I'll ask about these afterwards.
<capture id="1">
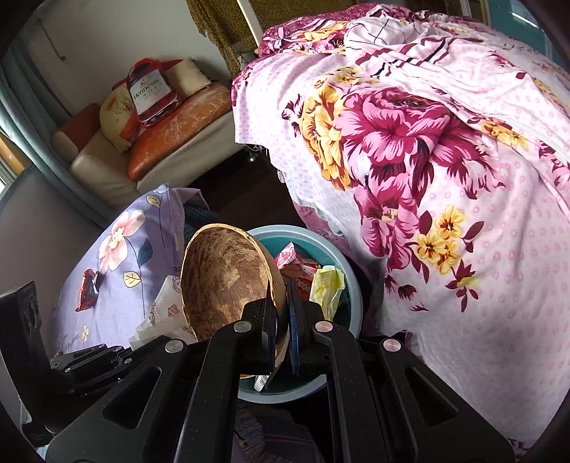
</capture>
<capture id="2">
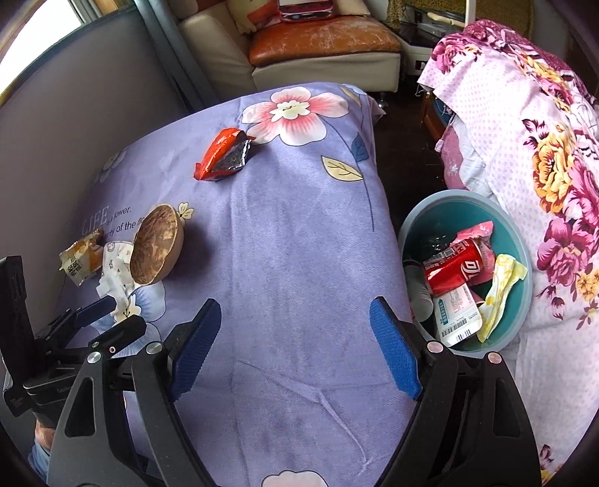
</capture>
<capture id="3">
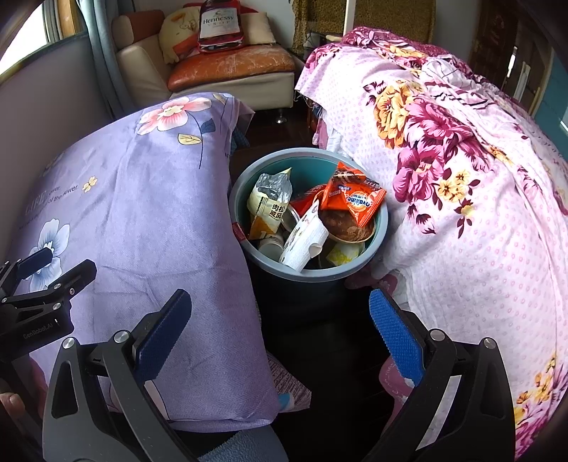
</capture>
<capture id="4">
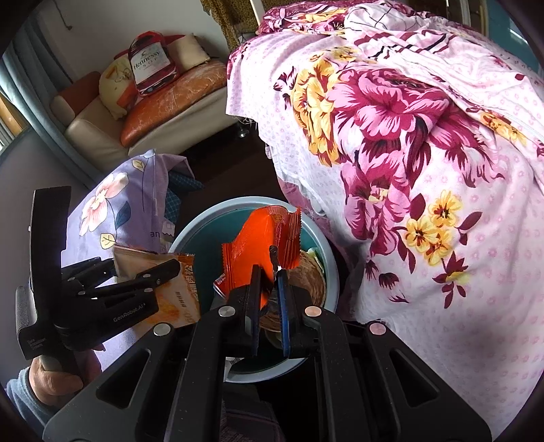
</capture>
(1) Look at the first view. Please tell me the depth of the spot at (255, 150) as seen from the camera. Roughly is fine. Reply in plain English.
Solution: Seen from the camera, the spot at (255, 150) lies at a depth of 117 cm.
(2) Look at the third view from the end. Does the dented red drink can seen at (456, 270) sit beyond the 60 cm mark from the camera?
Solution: No
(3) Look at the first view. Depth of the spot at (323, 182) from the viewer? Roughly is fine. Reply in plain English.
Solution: The distance between the lens and the spot at (323, 182) is 28 cm.
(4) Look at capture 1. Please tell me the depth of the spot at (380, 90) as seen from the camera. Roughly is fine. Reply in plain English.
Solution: The spot at (380, 90) sits 20 cm from the camera.
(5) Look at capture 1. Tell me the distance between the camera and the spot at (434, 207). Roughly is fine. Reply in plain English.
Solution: Seen from the camera, the spot at (434, 207) lies at a depth of 14 cm.
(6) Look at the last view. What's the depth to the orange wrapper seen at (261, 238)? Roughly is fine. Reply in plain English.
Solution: The camera sees the orange wrapper seen at (261, 238) at a depth of 12 cm.
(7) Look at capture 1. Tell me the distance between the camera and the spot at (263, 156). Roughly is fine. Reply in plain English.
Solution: Relative to the camera, the spot at (263, 156) sits at a depth of 118 cm.
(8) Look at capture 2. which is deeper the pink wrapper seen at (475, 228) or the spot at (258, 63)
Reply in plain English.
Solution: Between the pink wrapper seen at (475, 228) and the spot at (258, 63), the more distant from the lens is the spot at (258, 63).
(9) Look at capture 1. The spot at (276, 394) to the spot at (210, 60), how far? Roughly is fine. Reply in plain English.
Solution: The spot at (276, 394) and the spot at (210, 60) sit about 169 cm from each other.
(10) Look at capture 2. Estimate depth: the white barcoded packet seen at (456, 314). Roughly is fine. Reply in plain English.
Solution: The white barcoded packet seen at (456, 314) has a depth from the camera of 23 cm.
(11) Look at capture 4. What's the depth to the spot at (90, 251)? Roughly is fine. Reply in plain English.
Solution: Looking through the camera, the spot at (90, 251) is about 26 cm away.
